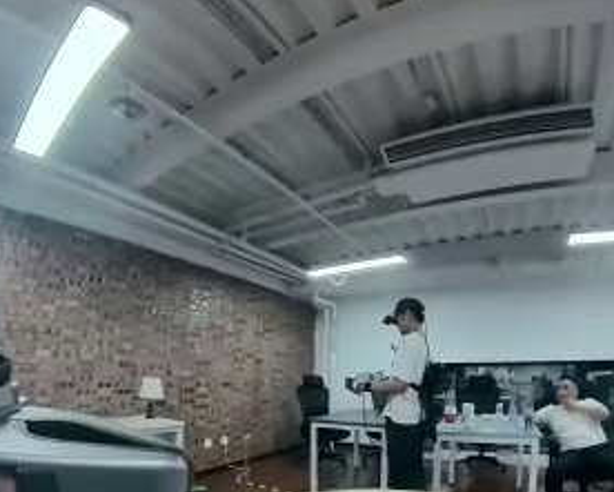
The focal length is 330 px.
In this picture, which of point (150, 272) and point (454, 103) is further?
point (150, 272)

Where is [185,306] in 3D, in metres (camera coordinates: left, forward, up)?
(1.306, 3.529, -0.594)

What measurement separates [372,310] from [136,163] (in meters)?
3.65

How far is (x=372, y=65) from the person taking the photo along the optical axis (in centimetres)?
174.6

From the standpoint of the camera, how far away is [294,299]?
5.14 m

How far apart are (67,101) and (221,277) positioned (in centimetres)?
276.4

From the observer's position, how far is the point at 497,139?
207.3 cm

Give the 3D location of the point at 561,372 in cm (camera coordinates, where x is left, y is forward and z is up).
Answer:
(-327.4, 340.2, -142.5)

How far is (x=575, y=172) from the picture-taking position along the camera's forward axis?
2218 millimetres

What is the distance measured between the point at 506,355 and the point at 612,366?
55.81 inches

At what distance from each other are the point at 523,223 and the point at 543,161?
1.91 meters

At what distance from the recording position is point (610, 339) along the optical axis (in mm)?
3182

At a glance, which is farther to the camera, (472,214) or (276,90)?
(472,214)

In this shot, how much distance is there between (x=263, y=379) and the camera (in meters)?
4.21

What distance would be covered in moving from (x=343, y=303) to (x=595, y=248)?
140.17 inches

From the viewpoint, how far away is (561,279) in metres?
3.80

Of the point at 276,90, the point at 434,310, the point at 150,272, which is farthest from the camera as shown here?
the point at 434,310

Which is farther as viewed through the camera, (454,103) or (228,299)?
(228,299)

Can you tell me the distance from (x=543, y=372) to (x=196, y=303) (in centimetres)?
440.2

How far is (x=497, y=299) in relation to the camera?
4229mm

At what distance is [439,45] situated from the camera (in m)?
1.56

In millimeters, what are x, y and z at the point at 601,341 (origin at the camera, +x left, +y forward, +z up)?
(-3713, 3243, -951)

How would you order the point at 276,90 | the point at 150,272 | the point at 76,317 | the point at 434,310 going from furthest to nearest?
the point at 434,310
the point at 150,272
the point at 76,317
the point at 276,90
